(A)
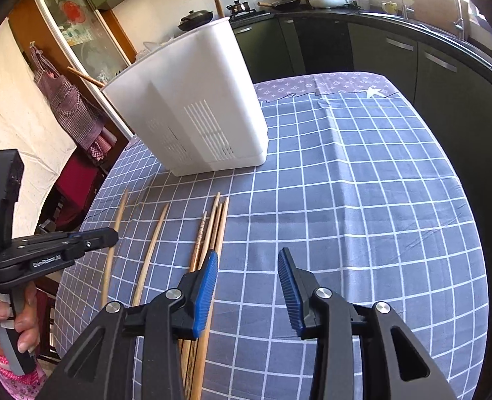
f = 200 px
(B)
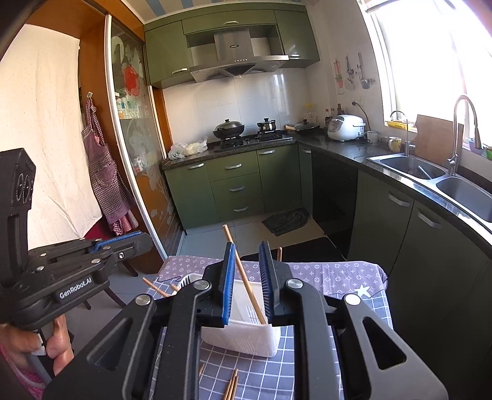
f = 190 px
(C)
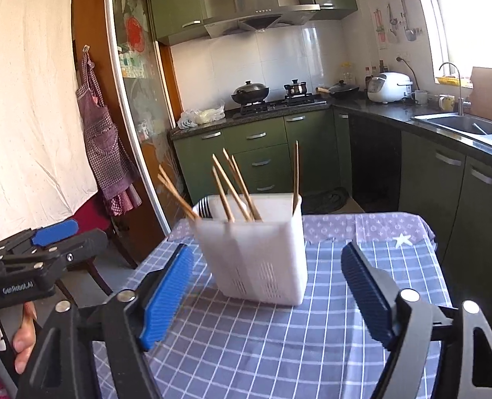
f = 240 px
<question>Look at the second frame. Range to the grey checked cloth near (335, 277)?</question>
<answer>Its depth is about 0.382 meters.</answer>
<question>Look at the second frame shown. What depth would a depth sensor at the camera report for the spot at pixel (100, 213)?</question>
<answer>Looks like 1.024 meters.</answer>
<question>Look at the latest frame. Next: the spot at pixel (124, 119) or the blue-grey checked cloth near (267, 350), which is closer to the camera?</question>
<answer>Pretty sure it's the blue-grey checked cloth near (267, 350).</answer>
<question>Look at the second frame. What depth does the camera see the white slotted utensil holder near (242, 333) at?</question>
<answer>Somewhere near 0.197 meters.</answer>
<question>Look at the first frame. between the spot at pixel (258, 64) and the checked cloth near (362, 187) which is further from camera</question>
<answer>Probably the spot at pixel (258, 64).</answer>
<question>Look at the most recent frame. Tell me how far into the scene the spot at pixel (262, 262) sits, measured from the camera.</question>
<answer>0.290 meters from the camera.</answer>
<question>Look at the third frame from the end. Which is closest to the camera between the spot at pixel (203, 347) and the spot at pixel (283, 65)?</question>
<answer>The spot at pixel (203, 347) is closer.</answer>
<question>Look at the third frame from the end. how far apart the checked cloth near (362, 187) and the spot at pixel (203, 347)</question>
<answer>About 0.199 meters.</answer>
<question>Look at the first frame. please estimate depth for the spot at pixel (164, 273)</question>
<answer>Roughly 0.187 meters from the viewpoint.</answer>
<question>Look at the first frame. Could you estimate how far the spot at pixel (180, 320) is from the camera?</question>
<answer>It's 0.063 meters away.</answer>
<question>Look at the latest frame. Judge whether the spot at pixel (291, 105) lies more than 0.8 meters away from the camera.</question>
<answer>yep</answer>
